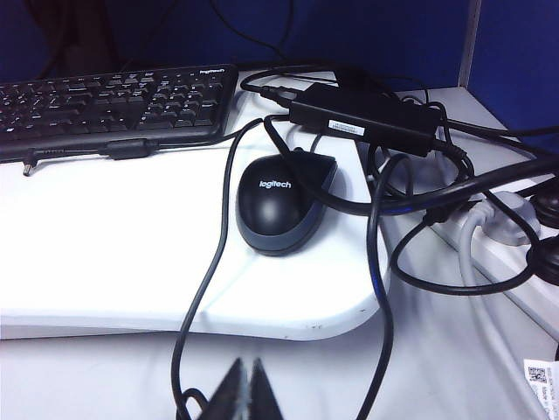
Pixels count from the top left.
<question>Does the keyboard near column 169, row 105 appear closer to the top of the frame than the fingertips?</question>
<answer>Yes</answer>
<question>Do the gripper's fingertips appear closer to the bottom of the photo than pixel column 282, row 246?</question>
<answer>Yes</answer>
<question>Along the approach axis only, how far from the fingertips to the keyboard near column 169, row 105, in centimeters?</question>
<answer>33.1 centimeters</answer>
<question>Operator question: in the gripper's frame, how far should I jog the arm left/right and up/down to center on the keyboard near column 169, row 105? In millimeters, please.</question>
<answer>Left: 113 millimeters, down: 39 millimeters</answer>
